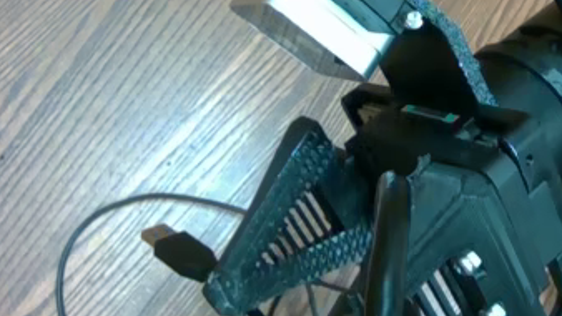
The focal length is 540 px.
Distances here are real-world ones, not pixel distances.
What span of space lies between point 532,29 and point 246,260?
0.14 m

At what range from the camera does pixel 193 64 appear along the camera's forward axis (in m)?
0.49

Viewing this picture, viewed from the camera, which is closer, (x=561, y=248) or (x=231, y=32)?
(x=561, y=248)

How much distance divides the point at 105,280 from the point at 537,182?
1.243 feet

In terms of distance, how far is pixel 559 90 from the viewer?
0.17m

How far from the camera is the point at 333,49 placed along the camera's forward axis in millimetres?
152

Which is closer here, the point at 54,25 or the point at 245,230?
the point at 245,230

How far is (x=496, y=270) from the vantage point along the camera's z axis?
13.9 centimetres

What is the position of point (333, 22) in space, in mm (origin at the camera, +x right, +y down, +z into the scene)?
(15, -38, 150)

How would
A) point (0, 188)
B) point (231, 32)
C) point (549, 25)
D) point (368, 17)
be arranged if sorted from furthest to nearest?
point (231, 32) > point (0, 188) > point (549, 25) > point (368, 17)

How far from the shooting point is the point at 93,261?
0.45 metres

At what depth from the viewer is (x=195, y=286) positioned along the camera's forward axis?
45.4 cm

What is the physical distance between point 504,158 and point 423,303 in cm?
4.7

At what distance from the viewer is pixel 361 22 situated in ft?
0.49

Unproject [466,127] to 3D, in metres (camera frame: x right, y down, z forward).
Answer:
(0.055, -0.009, 0.155)

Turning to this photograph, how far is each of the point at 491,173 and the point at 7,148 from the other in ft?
1.39

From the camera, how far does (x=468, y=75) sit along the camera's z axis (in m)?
0.16

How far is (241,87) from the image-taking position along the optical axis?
486 millimetres

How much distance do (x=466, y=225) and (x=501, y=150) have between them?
2.4 cm

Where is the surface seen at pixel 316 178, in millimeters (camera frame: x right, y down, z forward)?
(15, 8, 213)

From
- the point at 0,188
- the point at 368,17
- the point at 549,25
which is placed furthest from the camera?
the point at 0,188

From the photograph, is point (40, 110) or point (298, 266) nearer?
point (298, 266)

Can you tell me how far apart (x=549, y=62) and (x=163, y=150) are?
1.151ft
